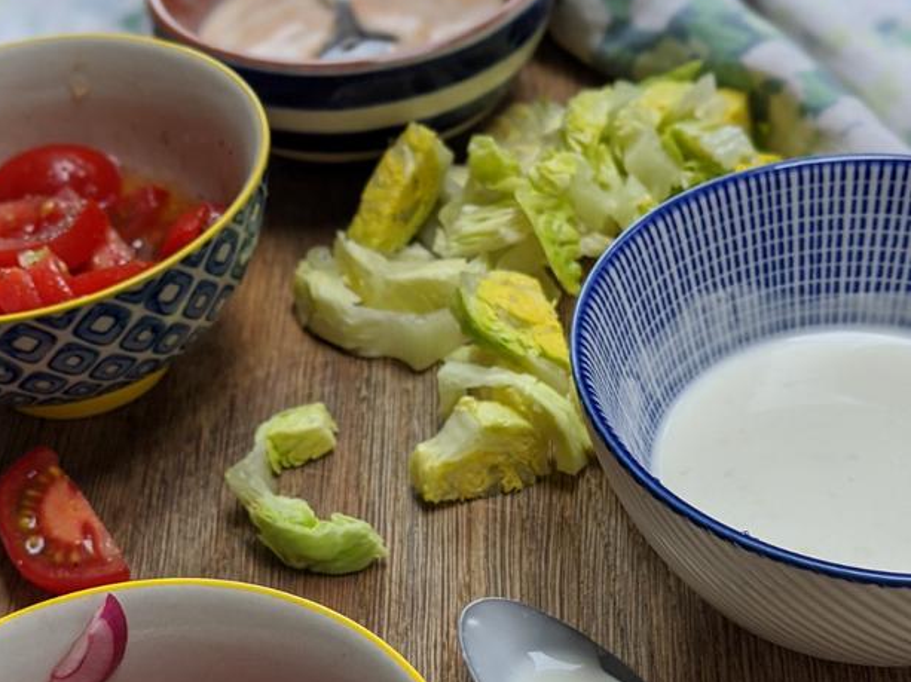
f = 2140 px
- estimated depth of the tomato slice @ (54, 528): 47.8 cm
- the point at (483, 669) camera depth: 44.2 cm
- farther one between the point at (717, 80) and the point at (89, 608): the point at (717, 80)
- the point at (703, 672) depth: 44.5 cm
